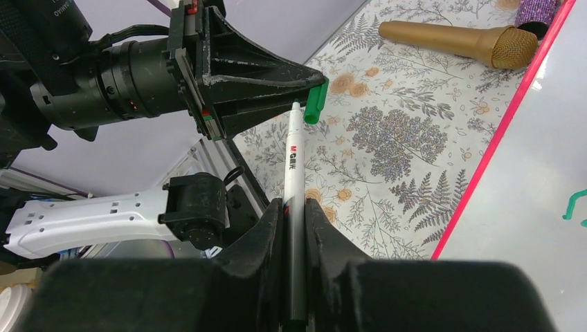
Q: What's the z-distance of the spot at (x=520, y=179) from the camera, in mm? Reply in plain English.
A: Relative to the camera, the spot at (x=520, y=179) sits at a depth of 208 millimetres.
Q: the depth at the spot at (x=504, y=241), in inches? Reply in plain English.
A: The distance from the camera to the spot at (x=504, y=241) is 8.9 inches.
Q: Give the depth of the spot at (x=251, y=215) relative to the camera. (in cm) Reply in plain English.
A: The estimated depth of the spot at (x=251, y=215) from the camera is 48.3 centimetres.
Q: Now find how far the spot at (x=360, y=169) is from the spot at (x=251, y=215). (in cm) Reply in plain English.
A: The 3D distance between the spot at (x=251, y=215) and the spot at (x=360, y=169) comes to 18.9 centimetres.
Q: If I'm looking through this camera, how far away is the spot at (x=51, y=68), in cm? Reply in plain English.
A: Looking through the camera, the spot at (x=51, y=68) is about 19.4 centimetres away.
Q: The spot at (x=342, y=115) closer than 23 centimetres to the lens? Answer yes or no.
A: no
